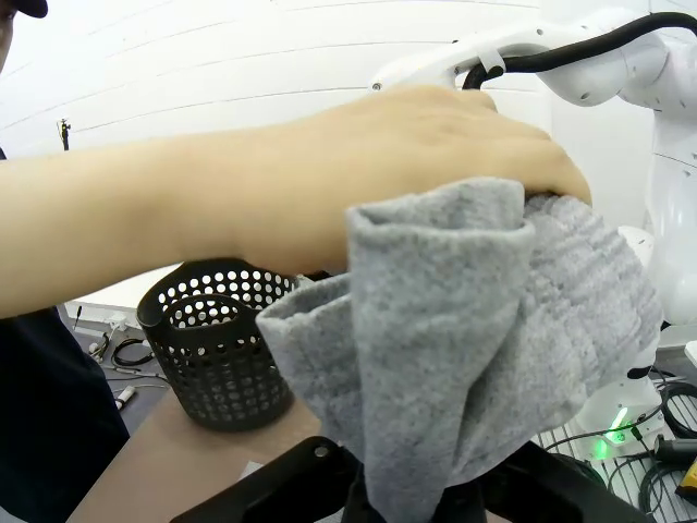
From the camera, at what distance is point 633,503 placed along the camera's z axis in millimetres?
445

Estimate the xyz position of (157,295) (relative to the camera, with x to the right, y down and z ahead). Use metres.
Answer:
(-0.297, 0.046, 0.567)

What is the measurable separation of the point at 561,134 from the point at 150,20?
2.17 m

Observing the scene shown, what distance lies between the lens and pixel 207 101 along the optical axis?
1782mm

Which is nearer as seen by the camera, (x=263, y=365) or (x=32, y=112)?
(x=263, y=365)

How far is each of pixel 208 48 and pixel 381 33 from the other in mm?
861

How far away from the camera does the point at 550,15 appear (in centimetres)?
141.2

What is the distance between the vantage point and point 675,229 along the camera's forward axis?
41.5cm

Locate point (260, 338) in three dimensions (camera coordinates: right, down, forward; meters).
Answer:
(-0.108, 0.090, 0.479)

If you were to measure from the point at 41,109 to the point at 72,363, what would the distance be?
2.46m

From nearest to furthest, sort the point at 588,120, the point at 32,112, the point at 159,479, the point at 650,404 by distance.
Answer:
the point at 159,479 < the point at 650,404 < the point at 588,120 < the point at 32,112

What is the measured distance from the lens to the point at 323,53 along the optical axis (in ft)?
5.44

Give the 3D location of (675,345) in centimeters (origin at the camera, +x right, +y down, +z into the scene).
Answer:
(197.3, 47.7, 173.6)

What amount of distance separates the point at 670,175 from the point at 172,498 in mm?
813

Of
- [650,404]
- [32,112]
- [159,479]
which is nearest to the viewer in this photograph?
[159,479]

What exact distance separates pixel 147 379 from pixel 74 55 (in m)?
2.03

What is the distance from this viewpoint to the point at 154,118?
1.84 m

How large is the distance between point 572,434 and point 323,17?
6.087ft

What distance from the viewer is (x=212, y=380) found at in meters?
0.48

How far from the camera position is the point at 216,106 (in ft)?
5.86

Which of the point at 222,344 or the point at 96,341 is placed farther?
the point at 96,341

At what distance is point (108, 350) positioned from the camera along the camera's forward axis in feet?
7.38

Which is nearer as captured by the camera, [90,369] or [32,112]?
[90,369]
